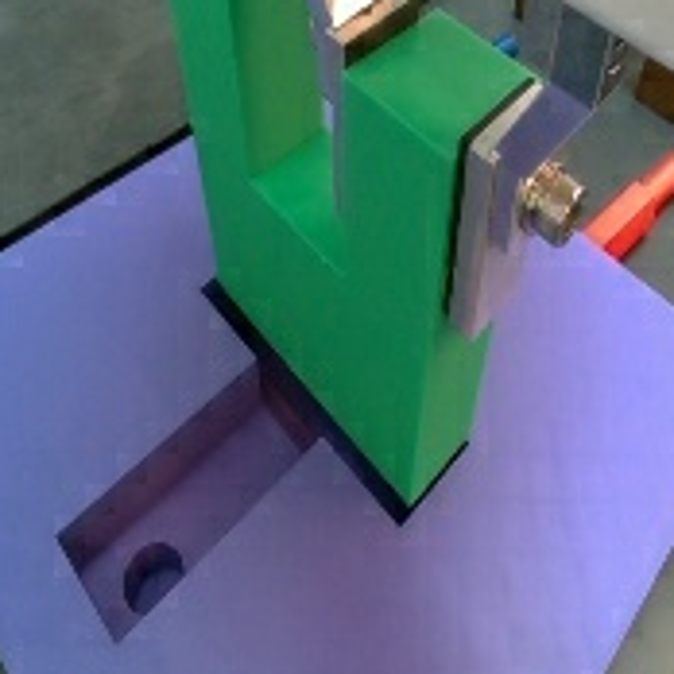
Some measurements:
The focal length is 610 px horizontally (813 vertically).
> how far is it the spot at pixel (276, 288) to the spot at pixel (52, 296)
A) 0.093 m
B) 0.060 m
A)
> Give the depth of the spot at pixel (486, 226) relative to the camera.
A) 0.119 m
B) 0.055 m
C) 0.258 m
A)
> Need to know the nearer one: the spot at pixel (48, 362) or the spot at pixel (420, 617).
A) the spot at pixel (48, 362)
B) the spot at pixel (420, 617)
B)
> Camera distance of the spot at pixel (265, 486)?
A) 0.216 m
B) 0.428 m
A)
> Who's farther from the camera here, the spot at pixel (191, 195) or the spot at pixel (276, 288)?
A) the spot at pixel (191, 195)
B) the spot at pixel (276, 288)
A)
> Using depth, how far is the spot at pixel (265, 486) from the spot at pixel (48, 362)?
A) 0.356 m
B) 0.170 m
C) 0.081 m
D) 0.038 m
C)
